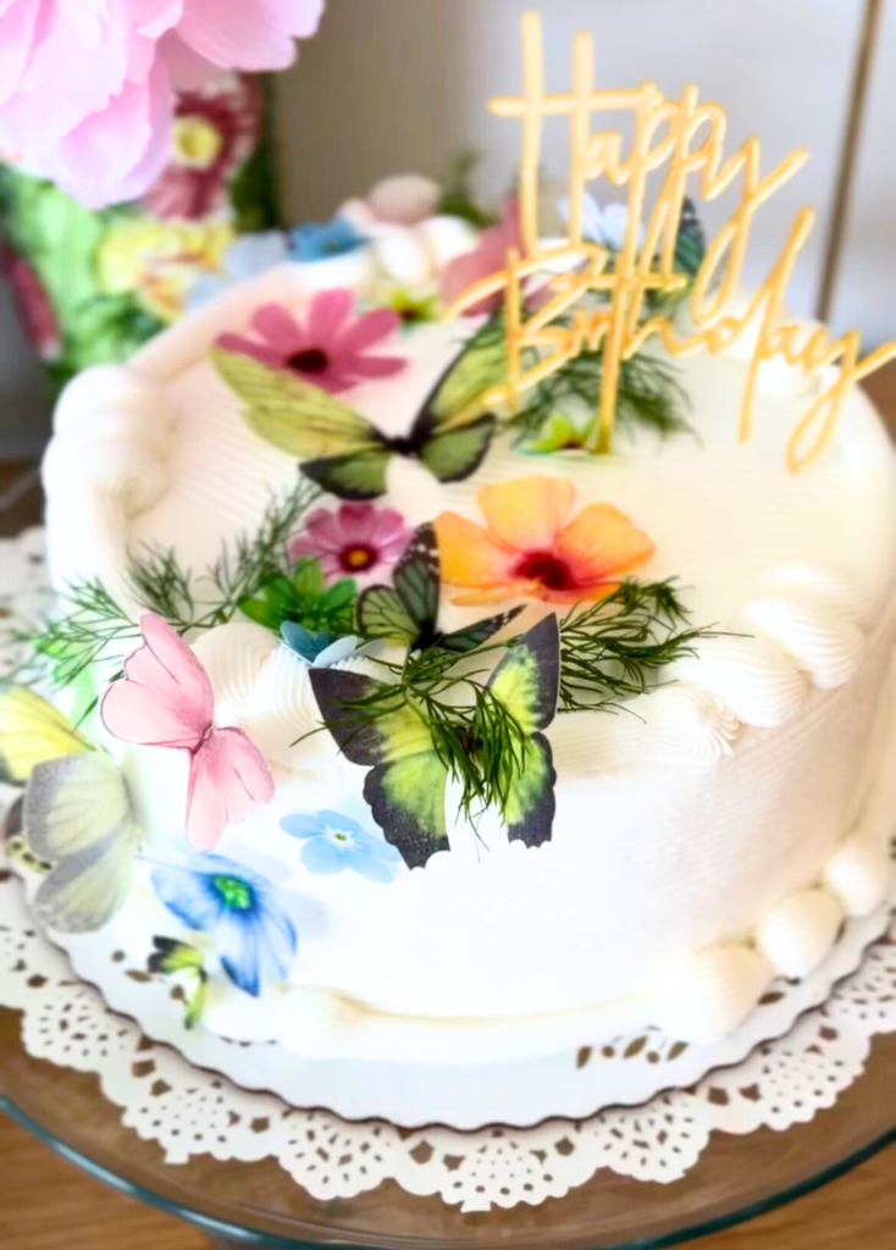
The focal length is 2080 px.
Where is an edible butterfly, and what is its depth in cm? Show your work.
Location: (354, 435)
Opposite edges: (244, 418), (493, 422)
Size in the image = √((493 − 244)² + (422 − 418)²) = 249 px
True size ≈ 7.3 cm
Depth = focal length × true size ÷ size in the image = 2080 × 7.3 ÷ 249 = 61.0 cm
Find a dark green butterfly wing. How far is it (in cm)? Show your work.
Location: (531, 715)
Opposite edges: (529, 845), (538, 623)
Size in the image = √((538 − 529)² + (845 − 623)²) = 222 px
True size ≈ 5.0 cm
Depth = focal length × true size ÷ size in the image = 2080 × 5.0 ÷ 222 = 46.8 cm
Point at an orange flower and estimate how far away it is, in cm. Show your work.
Location: (537, 545)
Opposite edges: (440, 545), (652, 545)
Size in the image = 652 − 440 = 212 px
True size ≈ 5.6 cm
Depth = focal length × true size ÷ size in the image = 2080 × 5.6 ÷ 212 = 54.9 cm
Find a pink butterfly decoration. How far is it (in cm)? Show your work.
Location: (191, 728)
Opposite edges: (140, 618), (241, 820)
Size in the image = √((241 − 140)² + (820 − 618)²) = 226 px
True size ≈ 5.1 cm
Depth = focal length × true size ÷ size in the image = 2080 × 5.1 ÷ 226 = 46.9 cm
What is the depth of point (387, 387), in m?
0.633
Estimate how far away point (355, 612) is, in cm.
53.5
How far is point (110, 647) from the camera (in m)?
0.528
